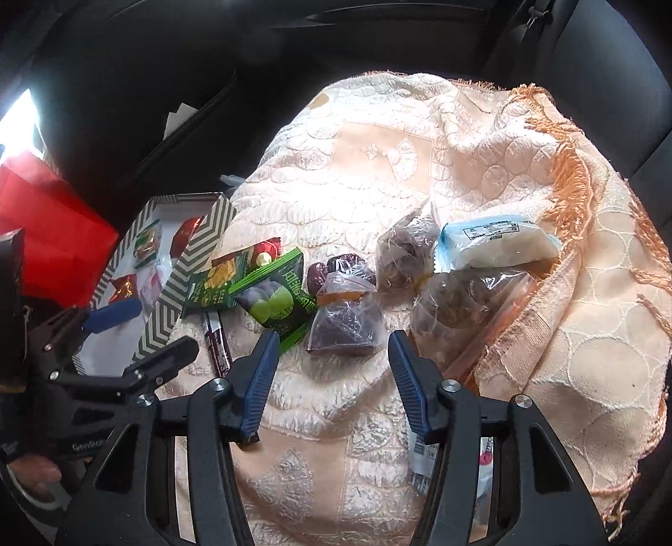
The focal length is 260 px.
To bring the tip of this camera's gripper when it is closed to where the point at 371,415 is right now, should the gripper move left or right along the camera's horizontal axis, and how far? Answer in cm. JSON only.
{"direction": "right", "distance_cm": 2.6}

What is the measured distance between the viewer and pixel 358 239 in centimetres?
22.1

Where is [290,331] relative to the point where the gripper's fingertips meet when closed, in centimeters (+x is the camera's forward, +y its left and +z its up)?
(5.2, 3.1, -0.5)

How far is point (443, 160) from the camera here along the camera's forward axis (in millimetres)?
309

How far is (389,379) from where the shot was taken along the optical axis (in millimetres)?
160

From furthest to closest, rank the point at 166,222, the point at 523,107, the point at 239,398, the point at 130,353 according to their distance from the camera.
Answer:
the point at 166,222, the point at 130,353, the point at 523,107, the point at 239,398

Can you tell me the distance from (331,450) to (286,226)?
202mm

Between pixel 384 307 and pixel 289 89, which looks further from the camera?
pixel 289 89

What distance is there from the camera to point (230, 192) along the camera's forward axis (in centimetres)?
55.0

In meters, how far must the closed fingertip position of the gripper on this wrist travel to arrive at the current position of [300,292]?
0.06

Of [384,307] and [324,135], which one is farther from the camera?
[324,135]

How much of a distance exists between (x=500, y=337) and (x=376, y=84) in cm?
50.1

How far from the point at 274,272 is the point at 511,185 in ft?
0.80

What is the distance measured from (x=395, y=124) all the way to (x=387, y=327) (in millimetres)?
299

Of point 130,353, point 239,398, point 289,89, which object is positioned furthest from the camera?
point 289,89

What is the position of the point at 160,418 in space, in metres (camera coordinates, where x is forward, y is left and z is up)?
(0.061, 0.056, -0.048)

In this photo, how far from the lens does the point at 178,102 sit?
35.2 centimetres

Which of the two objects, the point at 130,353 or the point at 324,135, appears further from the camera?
the point at 324,135

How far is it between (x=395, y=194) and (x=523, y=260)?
0.19m

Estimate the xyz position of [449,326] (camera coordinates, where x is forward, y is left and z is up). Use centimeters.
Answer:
(13.6, -6.7, -3.0)

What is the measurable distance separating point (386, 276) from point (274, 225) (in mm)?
135

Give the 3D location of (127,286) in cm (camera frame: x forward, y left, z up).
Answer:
(28.1, 29.0, -1.7)

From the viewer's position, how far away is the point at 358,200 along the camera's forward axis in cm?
27.1

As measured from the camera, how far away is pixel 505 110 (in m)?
0.23

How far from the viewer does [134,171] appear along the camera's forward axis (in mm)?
329

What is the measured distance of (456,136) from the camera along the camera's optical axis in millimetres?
268

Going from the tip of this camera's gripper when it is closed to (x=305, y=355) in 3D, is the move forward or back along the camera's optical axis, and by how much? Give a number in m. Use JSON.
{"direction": "forward", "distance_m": 0.054}
